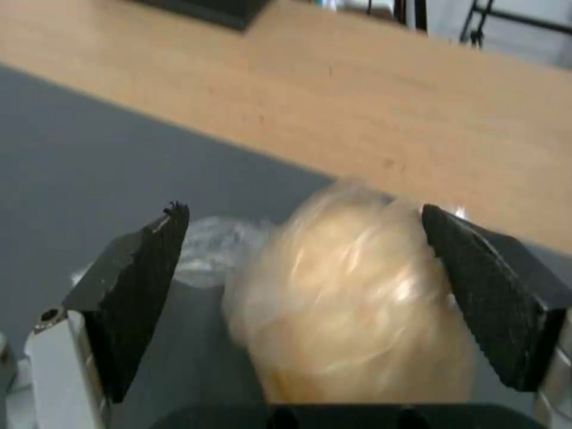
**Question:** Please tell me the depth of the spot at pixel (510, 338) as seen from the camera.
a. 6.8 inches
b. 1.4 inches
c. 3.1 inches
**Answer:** c.

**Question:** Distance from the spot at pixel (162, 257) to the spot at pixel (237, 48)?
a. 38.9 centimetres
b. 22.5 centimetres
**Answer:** b.

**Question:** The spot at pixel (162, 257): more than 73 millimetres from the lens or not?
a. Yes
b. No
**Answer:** a.

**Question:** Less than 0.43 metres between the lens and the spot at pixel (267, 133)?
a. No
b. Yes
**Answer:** b.

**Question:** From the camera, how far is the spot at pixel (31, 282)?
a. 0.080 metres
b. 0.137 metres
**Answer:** b.

